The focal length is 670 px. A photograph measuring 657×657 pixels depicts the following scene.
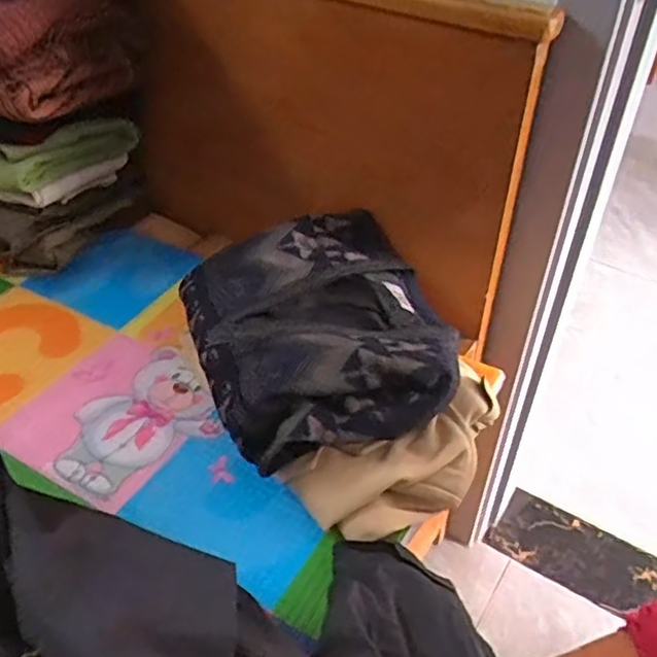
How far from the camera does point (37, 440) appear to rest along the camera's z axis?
2.381ft

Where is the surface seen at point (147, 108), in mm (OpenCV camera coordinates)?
(-282, -343, 1045)

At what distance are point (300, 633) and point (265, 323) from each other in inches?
11.74

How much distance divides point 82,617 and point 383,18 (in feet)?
1.98

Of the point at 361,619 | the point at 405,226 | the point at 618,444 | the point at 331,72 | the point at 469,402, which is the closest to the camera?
the point at 361,619

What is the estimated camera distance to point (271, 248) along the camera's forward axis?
2.587 ft

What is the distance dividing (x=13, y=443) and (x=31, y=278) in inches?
12.62

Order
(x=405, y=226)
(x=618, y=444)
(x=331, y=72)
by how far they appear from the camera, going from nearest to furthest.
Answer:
(x=331, y=72) → (x=405, y=226) → (x=618, y=444)

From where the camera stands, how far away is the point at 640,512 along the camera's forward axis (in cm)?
159.1

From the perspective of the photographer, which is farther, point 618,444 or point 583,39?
point 618,444

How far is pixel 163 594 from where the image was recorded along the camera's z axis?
48.1cm

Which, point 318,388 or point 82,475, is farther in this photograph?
point 82,475

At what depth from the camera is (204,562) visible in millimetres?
521

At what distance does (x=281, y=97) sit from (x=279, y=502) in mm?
528

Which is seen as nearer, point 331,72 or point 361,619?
point 361,619

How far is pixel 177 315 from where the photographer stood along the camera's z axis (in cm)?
87.8

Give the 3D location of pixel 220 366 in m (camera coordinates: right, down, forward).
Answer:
(-0.108, 0.038, 0.673)

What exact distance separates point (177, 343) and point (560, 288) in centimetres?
50.7

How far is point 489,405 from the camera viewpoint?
69.4 cm

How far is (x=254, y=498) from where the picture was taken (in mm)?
676

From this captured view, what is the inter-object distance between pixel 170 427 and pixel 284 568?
0.701ft

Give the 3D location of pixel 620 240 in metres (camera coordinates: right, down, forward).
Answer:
(0.900, -0.272, 2.065)

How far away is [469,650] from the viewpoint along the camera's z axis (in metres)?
0.53
